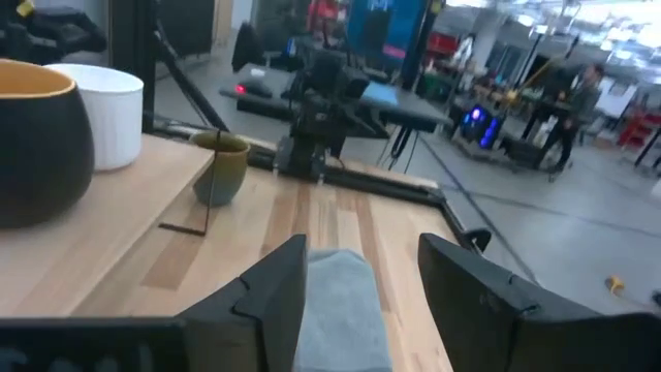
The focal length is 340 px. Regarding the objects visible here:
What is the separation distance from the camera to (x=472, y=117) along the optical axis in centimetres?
484.7

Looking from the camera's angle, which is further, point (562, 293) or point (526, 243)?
point (526, 243)

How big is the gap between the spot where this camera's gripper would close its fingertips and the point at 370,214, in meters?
0.629

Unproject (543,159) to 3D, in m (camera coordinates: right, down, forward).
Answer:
(3.032, -0.399, 4.729)

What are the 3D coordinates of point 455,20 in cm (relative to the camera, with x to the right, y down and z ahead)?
(185.3, -247.6, 491.7)

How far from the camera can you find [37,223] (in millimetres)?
254

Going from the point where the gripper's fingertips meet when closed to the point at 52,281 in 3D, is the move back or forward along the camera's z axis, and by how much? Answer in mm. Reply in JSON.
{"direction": "forward", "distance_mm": 115}

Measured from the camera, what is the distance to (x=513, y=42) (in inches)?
188.23

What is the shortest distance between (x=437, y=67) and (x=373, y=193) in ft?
16.420

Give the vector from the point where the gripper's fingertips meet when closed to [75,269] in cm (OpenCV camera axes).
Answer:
(-19.3, 4.0, 12.8)

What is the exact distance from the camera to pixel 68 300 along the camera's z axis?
0.216 m

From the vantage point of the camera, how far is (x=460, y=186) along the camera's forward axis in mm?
3645

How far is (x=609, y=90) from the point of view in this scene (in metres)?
4.774

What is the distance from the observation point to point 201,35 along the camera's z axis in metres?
4.719

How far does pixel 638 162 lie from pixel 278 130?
21.190 ft

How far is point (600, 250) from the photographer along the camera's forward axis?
10.129ft

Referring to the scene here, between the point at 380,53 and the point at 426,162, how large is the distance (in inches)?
123.78

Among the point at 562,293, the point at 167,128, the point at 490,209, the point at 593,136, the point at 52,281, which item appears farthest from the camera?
the point at 593,136

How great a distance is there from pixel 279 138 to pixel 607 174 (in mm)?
6312

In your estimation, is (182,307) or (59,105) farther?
(182,307)

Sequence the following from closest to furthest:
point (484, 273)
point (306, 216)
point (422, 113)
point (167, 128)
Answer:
point (484, 273) < point (306, 216) < point (167, 128) < point (422, 113)

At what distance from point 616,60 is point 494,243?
409.5 centimetres

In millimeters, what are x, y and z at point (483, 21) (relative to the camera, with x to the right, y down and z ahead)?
(2229, -2421, 4831)

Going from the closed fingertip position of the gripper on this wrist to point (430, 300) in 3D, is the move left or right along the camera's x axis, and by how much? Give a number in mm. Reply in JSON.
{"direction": "right", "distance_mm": 18}

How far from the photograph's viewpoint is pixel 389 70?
3.327ft

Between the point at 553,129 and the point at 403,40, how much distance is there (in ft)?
15.067

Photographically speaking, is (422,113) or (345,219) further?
(422,113)
